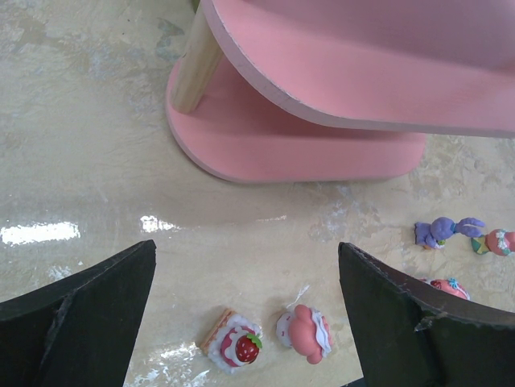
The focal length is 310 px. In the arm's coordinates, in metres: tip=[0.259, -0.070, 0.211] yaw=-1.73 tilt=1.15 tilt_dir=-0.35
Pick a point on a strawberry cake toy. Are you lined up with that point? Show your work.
Strawberry cake toy: at (238, 343)
Going straight down, the gripper lands at: (177, 266)
Offset right in the image ≈ 0.048 m
Offset up in the image ≈ -0.068 m
Image right, in the arm's axes = (cos(yaw), sin(yaw)) = (cos(-1.73), sin(-1.73)) = (-0.159, -0.987)
Image up, in the arm's axes = (-sin(yaw), cos(yaw)) = (0.987, -0.159)
Move = offset right × image right + offset up × image up = 0.048 × (-0.159, -0.987) + (-0.068) × (0.987, -0.159) = (-0.075, -0.037) m
Target = tip + move = (0.259, -0.070) + (-0.075, -0.037) = (0.184, -0.107) m
Distance to move = √((-0.075)² + (-0.037)²) = 0.084 m
Lined up (within 0.02 m)? 0.084 ≥ 0.02, so no
